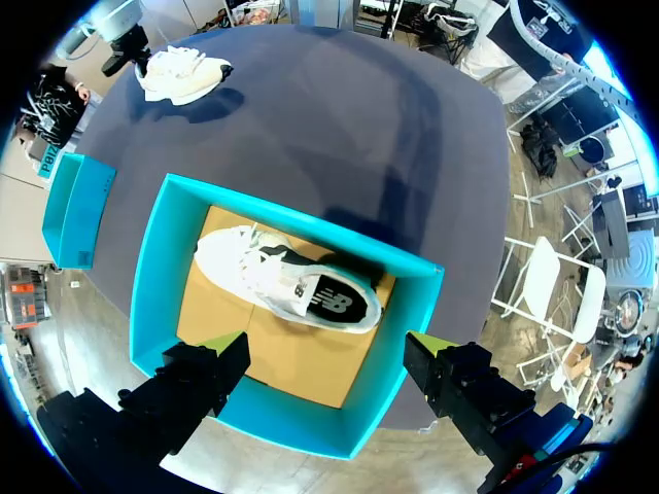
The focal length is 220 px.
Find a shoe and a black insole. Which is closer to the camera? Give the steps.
Shoe: pixel (252, 262), depth ≈ 27.1 cm
Black insole: pixel (337, 303), depth ≈ 30.4 cm
Depths: 27.1 < 30.4
Answer: shoe
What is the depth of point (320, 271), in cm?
25.9
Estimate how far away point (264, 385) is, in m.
0.334
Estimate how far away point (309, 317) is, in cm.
26.1
